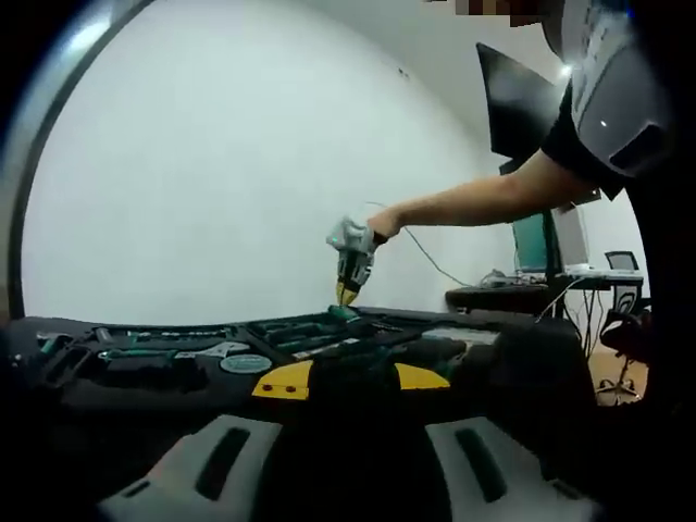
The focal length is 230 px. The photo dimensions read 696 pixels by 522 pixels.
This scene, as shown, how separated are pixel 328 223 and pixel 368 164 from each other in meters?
0.340

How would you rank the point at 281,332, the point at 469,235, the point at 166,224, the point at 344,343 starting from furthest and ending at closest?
the point at 469,235 > the point at 166,224 > the point at 281,332 > the point at 344,343

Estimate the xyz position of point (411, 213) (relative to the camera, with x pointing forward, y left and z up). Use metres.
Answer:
(0.455, -0.121, 0.096)

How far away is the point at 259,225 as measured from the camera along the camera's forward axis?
613 mm

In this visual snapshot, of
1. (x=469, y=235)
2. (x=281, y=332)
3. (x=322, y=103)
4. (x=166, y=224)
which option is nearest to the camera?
(x=281, y=332)

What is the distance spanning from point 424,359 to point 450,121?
79.72 inches

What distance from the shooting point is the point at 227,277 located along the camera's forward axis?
0.547m

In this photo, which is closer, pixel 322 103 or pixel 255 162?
pixel 255 162

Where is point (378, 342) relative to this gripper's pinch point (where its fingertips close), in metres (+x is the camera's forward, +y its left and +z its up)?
(0.181, -0.039, -0.063)

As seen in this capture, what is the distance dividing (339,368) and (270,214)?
0.536 meters

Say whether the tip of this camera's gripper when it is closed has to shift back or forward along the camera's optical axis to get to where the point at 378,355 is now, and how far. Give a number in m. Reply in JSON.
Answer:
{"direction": "forward", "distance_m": 0.130}

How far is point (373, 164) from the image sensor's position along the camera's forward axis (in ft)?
3.049

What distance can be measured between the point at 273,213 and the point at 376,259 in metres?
0.450

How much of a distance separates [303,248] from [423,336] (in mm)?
490

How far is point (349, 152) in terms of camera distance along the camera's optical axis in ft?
2.776

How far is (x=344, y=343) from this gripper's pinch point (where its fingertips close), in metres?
0.192

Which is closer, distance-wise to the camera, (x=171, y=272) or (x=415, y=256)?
(x=171, y=272)

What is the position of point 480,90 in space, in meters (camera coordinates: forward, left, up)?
(1.433, -1.167, 1.553)

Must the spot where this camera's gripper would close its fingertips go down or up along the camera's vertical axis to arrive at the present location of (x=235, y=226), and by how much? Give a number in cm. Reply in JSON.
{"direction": "up", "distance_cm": 14.2}

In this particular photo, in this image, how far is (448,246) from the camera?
1312 millimetres

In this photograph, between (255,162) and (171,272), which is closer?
(171,272)

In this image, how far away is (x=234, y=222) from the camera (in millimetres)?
563

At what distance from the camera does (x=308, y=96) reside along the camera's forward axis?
719 millimetres

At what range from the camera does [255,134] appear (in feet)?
1.943

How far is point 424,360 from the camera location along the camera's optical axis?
22.4 centimetres

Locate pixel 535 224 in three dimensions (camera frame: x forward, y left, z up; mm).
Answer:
(805, -842, 165)

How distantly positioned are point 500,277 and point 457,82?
1683mm
